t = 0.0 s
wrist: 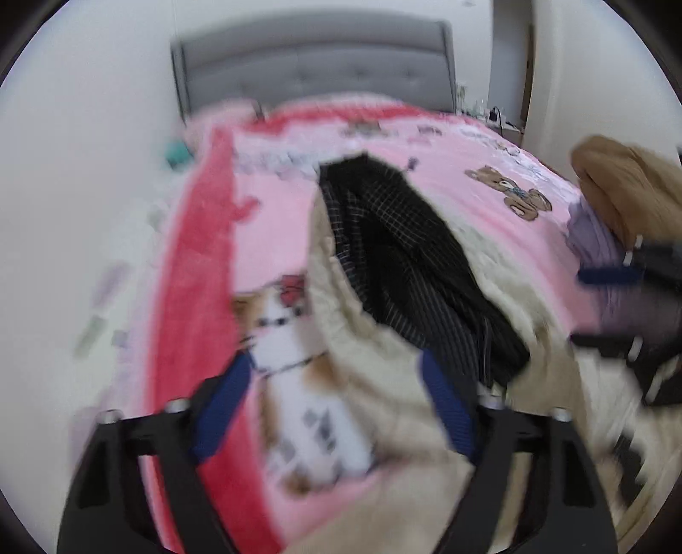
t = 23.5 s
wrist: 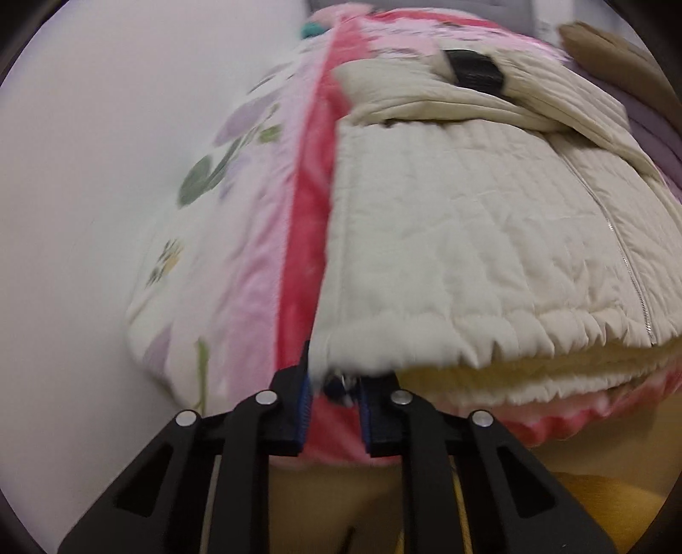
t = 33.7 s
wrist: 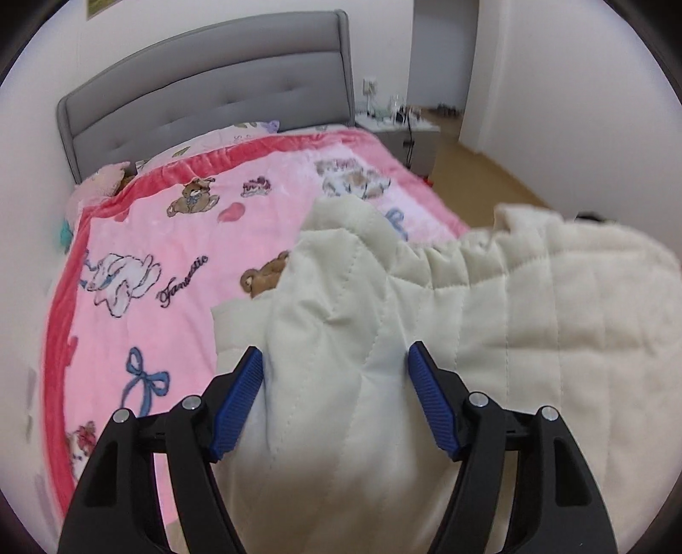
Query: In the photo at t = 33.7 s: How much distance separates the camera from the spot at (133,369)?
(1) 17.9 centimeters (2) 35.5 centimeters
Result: (2) 35.5 centimeters
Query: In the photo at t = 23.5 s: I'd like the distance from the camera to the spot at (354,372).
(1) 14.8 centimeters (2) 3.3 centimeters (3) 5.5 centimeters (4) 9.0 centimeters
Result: (4) 9.0 centimeters
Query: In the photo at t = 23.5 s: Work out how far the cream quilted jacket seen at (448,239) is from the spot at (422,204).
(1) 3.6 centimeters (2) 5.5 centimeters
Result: (1) 3.6 centimeters
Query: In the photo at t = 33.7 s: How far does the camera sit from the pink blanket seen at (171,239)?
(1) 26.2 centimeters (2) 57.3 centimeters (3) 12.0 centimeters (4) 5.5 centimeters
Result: (2) 57.3 centimeters
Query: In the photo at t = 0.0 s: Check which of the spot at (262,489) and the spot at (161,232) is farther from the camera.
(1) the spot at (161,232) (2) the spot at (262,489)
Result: (1) the spot at (161,232)
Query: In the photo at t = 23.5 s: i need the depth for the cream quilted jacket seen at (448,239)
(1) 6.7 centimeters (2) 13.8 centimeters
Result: (2) 13.8 centimeters
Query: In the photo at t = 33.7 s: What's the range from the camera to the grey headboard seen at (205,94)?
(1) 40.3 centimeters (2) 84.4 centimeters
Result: (2) 84.4 centimeters
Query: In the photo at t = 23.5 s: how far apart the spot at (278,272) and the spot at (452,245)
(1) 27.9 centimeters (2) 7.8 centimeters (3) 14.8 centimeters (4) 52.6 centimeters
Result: (3) 14.8 centimeters
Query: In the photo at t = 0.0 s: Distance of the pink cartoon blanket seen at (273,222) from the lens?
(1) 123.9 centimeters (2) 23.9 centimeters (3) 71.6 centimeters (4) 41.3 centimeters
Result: (4) 41.3 centimeters
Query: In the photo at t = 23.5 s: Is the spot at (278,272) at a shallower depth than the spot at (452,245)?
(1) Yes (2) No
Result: (2) No
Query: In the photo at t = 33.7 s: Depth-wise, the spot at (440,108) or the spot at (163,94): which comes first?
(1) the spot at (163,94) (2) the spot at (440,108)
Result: (1) the spot at (163,94)
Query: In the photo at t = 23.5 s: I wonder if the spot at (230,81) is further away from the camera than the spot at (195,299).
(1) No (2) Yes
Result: (2) Yes
